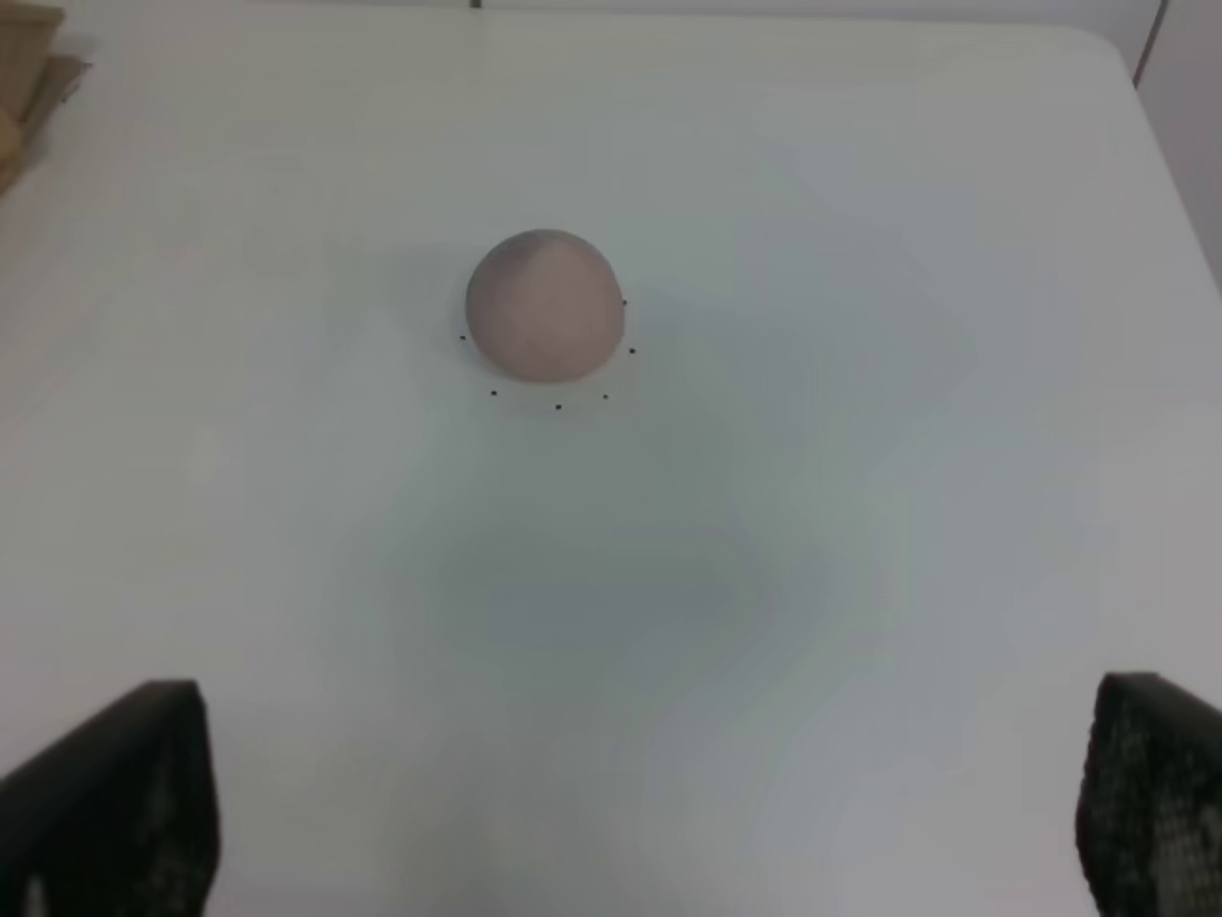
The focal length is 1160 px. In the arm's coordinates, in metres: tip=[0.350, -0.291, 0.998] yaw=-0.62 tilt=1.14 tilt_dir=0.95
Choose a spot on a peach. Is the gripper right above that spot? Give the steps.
Peach: pixel (548, 300)
Spot straight below the gripper: below the picture
Error right in the picture ≈ -0.018 m
Error up in the picture ≈ 0.308 m
Picture right, in the arm's axes = (cos(yaw), sin(yaw)) = (cos(-0.62), sin(-0.62)) = (0.814, -0.581)
Picture up, in the arm's axes = (-sin(yaw), cos(yaw)) = (0.581, 0.814)
Move = error right × picture right + error up × picture up = -0.018 × (0.814, -0.581) + 0.308 × (0.581, 0.814) = (0.164, 0.261) m
Target = tip + move = (0.350, -0.291) + (0.164, 0.261) = (0.514, -0.030) m
Distance to move = √(0.164² + 0.261²) = 0.308 m
Lined up (within 0.02 m)? 0.308 ≥ 0.02, so no
